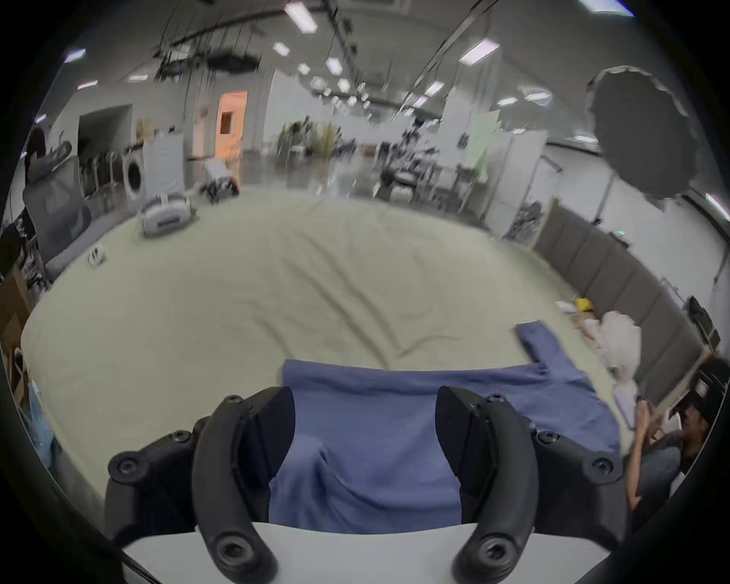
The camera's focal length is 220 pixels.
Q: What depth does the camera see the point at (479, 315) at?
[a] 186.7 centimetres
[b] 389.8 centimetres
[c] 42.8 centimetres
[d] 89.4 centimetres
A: c
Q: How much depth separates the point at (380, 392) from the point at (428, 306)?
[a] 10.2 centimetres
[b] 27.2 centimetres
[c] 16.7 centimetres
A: c
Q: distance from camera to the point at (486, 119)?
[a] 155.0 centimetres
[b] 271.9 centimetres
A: b
